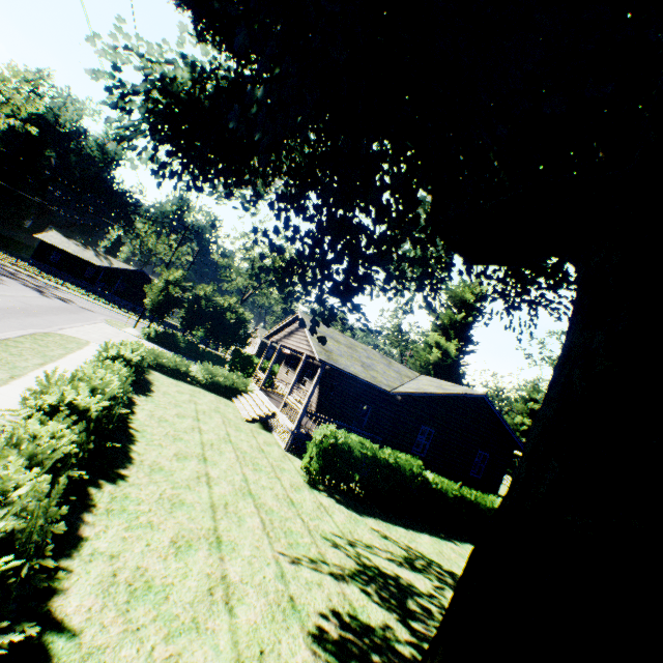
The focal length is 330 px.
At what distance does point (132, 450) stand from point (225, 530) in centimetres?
368

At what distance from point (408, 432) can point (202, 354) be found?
22.8m

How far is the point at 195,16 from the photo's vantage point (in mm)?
6039

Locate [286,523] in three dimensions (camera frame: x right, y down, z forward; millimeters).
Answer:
(-1198, 5108, 8812)

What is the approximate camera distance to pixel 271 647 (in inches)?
196

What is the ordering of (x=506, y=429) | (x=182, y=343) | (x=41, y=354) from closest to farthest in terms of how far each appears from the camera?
1. (x=41, y=354)
2. (x=506, y=429)
3. (x=182, y=343)

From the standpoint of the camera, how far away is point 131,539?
5.86m

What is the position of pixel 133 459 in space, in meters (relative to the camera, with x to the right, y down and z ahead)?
(-5.11, 3.30, 8.54)

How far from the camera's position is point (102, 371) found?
9.41 meters

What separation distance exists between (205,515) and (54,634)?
374 centimetres

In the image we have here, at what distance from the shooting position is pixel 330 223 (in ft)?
19.5

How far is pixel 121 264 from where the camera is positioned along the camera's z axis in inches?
2379

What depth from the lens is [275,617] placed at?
5.57m

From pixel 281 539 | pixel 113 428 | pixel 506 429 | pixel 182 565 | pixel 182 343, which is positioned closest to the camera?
pixel 182 565

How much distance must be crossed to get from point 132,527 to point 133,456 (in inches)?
118

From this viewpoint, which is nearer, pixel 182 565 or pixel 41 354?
pixel 182 565

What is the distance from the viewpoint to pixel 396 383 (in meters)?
18.5

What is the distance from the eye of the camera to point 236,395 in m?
21.2

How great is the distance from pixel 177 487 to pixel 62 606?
3.98 m

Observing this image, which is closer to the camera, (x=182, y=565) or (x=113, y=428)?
(x=182, y=565)

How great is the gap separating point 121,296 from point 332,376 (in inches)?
1954

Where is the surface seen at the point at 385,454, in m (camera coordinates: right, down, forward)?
(2.19, 4.94, 13.35)

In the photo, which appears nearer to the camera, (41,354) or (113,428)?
(113,428)
